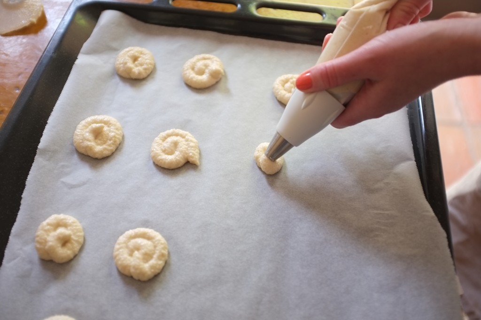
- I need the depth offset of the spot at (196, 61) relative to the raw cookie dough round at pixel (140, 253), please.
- 12.7 centimeters
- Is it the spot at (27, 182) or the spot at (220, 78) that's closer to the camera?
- the spot at (27, 182)
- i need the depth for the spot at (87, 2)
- 58.6 centimeters
